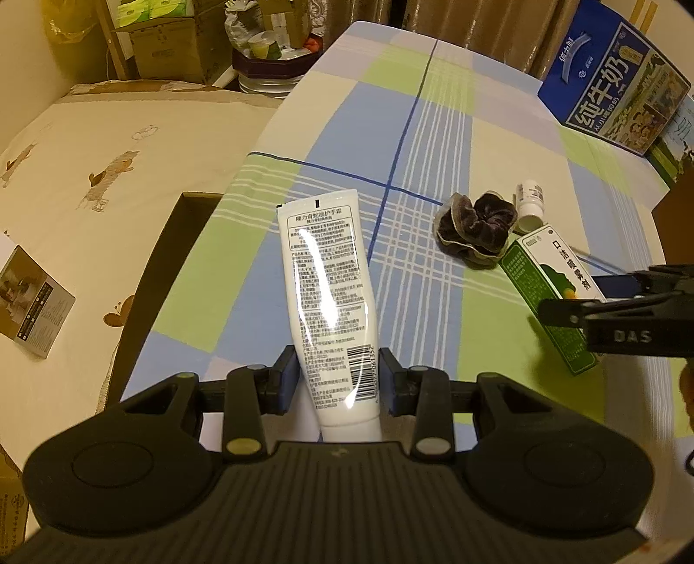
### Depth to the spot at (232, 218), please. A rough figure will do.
Roughly 23 cm.

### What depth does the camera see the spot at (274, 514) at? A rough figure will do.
Somewhere near 4 cm.

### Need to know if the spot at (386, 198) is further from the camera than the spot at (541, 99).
no

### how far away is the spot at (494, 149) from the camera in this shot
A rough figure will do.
It's 31 cm away.

